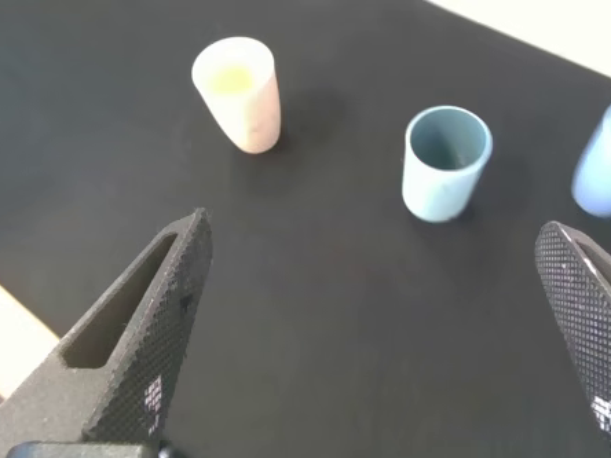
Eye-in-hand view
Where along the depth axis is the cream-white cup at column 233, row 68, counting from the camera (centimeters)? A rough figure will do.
Maybe 45 cm.
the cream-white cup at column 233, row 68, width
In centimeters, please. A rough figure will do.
It's about 7 cm across.
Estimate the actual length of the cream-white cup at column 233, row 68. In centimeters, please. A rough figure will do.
About 11 cm, I think.
